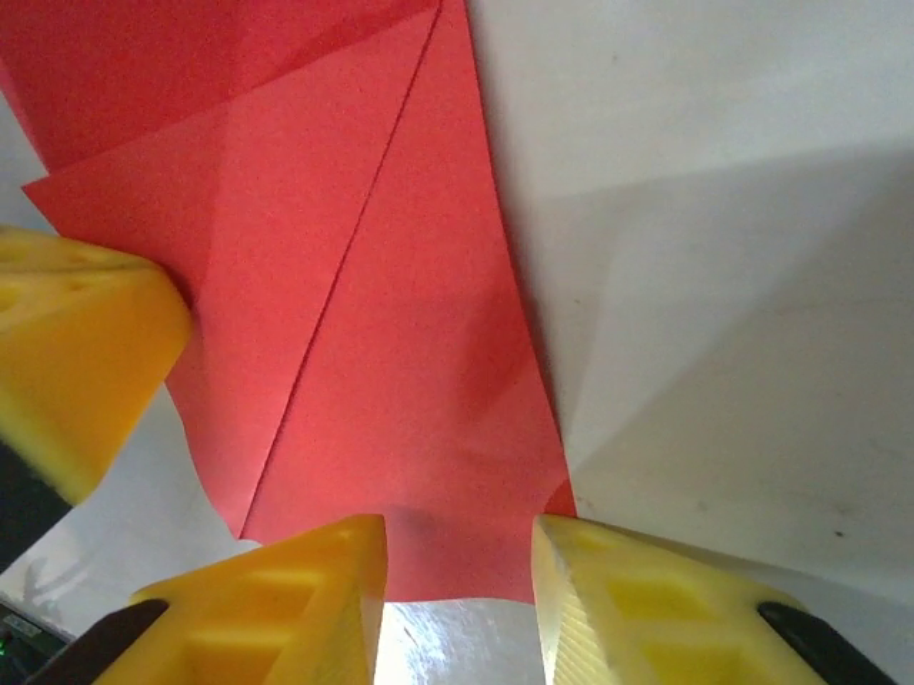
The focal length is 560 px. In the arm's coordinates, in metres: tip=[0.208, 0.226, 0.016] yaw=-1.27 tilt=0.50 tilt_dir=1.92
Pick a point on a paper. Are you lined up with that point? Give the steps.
Paper: pixel (353, 378)
Where the gripper would land: (477, 521)
Gap right in the picture ≈ -0.025 m
Gap up in the picture ≈ 0.022 m
Picture right, in the arm's axes = (cos(yaw), sin(yaw)) = (cos(-1.27), sin(-1.27)) = (0.296, -0.955)
Picture up, in the arm's axes = (-sin(yaw), cos(yaw)) = (0.955, 0.296)
Move = gap right · picture right + gap up · picture up = -0.025 · (0.296, -0.955) + 0.022 · (0.955, 0.296) = (0.014, 0.030) m
Goal = tip + move = (0.208, 0.226) + (0.014, 0.030) = (0.222, 0.256) m
Length of the move = √(0.014² + 0.030²) = 0.033 m
Lined up (within 0.02 m)? 0.033 ≥ 0.02, so no
